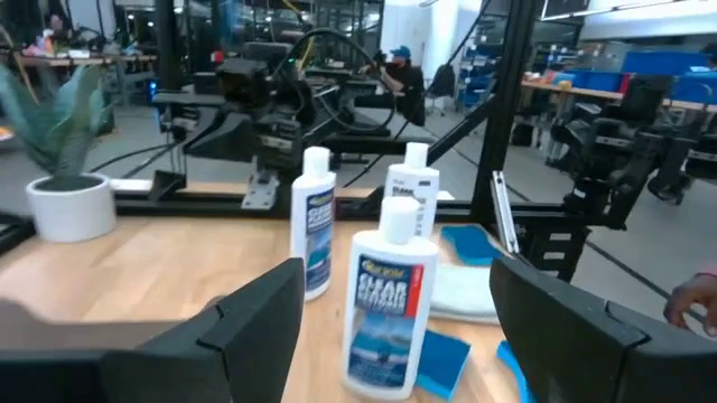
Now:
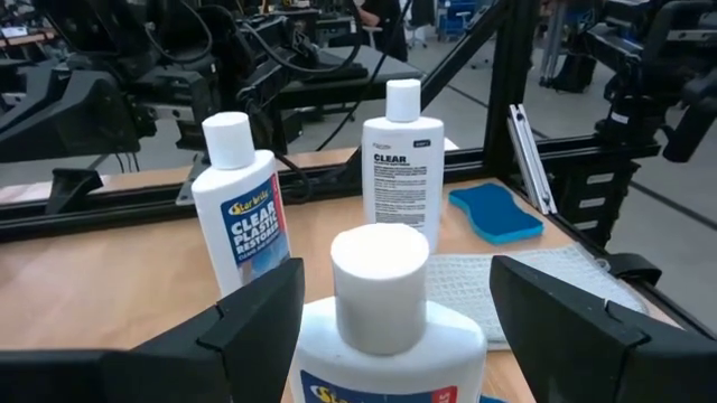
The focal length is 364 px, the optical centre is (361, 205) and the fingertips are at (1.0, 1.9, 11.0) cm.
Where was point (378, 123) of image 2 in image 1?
[398, 167]
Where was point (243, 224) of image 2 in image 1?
[315, 211]
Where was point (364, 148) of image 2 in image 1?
[387, 181]
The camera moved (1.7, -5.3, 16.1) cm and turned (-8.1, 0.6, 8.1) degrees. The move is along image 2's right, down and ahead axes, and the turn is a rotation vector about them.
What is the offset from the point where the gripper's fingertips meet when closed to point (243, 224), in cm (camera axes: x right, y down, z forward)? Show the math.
In image 1: (315, 211)
Lens distortion: small
Corrected for the turn = (315, 211) rotated by (8.1, -0.6, -8.1) degrees = (308, 166)
Shift in x = 308 − 243 = 65 px
Pixels from centre = 308 − 361 = -53 px
Depth = (focal length × move right − pixels from centre × move ahead) ÷ shift = (364 × 1.7 − (-53) × 16.1) ÷ 65 = (618.8 − (-853.3)) ÷ 65 = 1472.1 ÷ 65 = 22.6 cm
Right of the camera = (x − centre x) × depth ÷ focal length = (243 − 361) × 22.6 ÷ 364 = -7.3 cm
Down from the camera = (y − centre y) × depth ÷ focal length = (224 − 205) × 22.6 ÷ 364 = 1.2 cm
From the fingertips = (right, down, depth) − fingertips = (-7.3, 1.2, 22.6) − (1.0, 1.9, 11.0) = (-8.3, -0.7, 11.6) cm
Is that point where the fingertips would close? no
